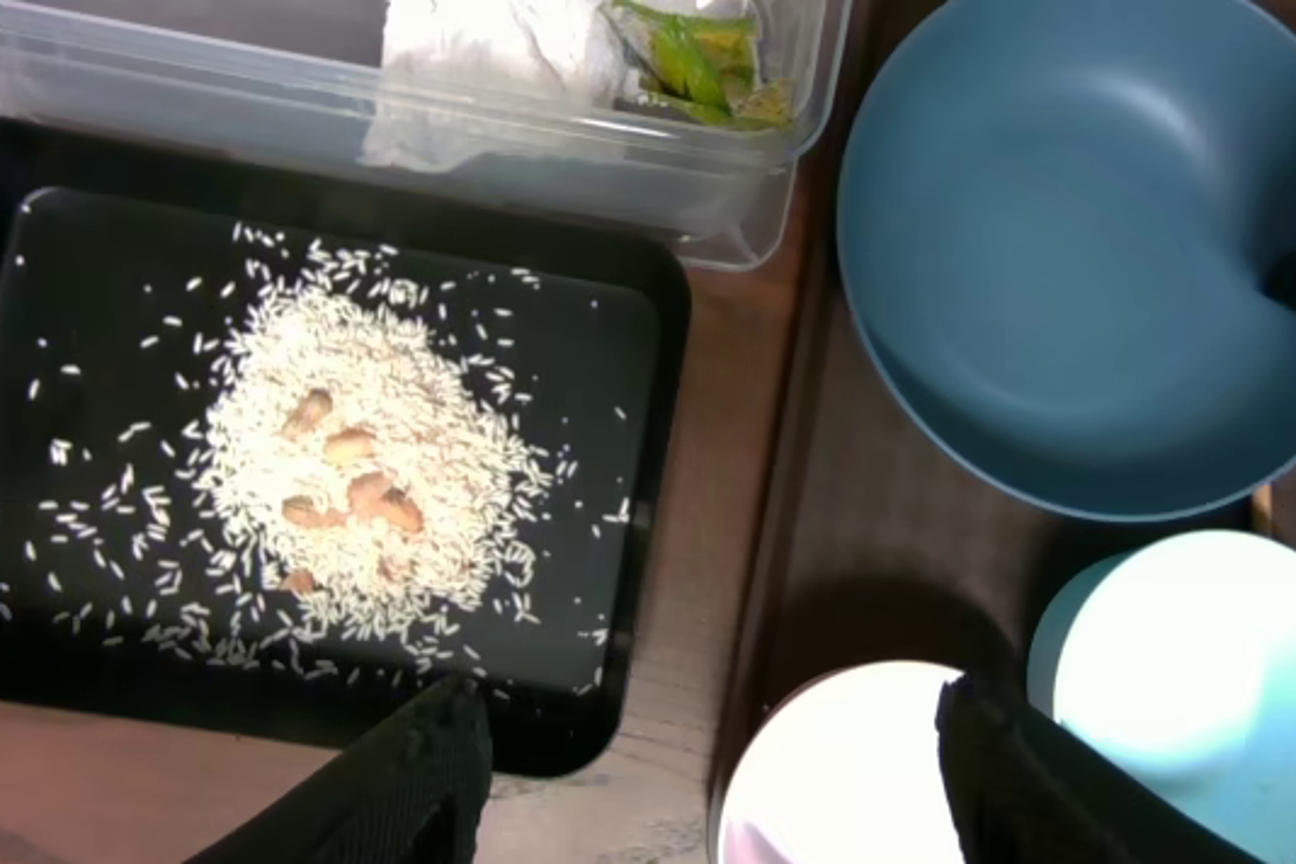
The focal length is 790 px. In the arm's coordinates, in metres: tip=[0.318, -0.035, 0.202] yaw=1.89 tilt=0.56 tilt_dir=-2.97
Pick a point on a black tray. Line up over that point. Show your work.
Black tray: pixel (74, 217)
Spot straight below the gripper: (654, 579)
Offset right in the image ≈ -0.226 m
Offset up in the image ≈ 0.137 m
Image right, in the arm's axes = (cos(yaw), sin(yaw)) = (cos(1.89), sin(1.89)) = (-0.314, 0.949)
Image up, in the arm's axes = (-sin(yaw), cos(yaw)) = (-0.949, -0.314)
Move = offset right × image right + offset up × image up = -0.226 × (-0.314, 0.949) + 0.137 × (-0.949, -0.314) = (-0.059, -0.257) m
Target = tip + move = (0.318, -0.035) + (-0.059, -0.257) = (0.259, -0.292) m
Distance to move = √((-0.059)² + (-0.257)²) = 0.264 m
Lined up before moving (within 0.02 m)? 0.264 ≥ 0.02, so no
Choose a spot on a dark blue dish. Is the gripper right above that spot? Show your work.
Dark blue dish: pixel (1107, 146)
Spot straight below the gripper: (654, 579)
Offset right in the image ≈ 0.186 m
Offset up in the image ≈ 0.178 m
Image right, in the arm's axes = (cos(yaw), sin(yaw)) = (cos(1.89), sin(1.89)) = (-0.314, 0.949)
Image up, in the arm's axes = (-sin(yaw), cos(yaw)) = (-0.949, -0.314)
Move = offset right × image right + offset up × image up = 0.186 × (-0.314, 0.949) + 0.178 × (-0.949, -0.314) = (-0.227, 0.121) m
Target = tip + move = (0.318, -0.035) + (-0.227, 0.121) = (0.091, 0.086) m
Distance to move = √((-0.227)² + 0.121²) = 0.257 m
Lined up (within 0.02 m)? 0.257 ≥ 0.02, so no
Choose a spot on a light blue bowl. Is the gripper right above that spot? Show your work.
Light blue bowl: pixel (1204, 663)
Spot straight below the gripper: (654, 579)
Offset right in the image ≈ 0.212 m
Offset up in the image ≈ -0.032 m
Image right, in the arm's axes = (cos(yaw), sin(yaw)) = (cos(1.89), sin(1.89)) = (-0.314, 0.949)
Image up, in the arm's axes = (-sin(yaw), cos(yaw)) = (-0.949, -0.314)
Move = offset right × image right + offset up × image up = 0.212 × (-0.314, 0.949) + (-0.032) × (-0.949, -0.314) = (-0.036, 0.211) m
Target = tip + move = (0.318, -0.035) + (-0.036, 0.211) = (0.282, 0.176) m
Distance to move = √((-0.036)² + 0.211²) = 0.214 m
Lined up (within 0.02 m)? 0.214 ≥ 0.02, so no
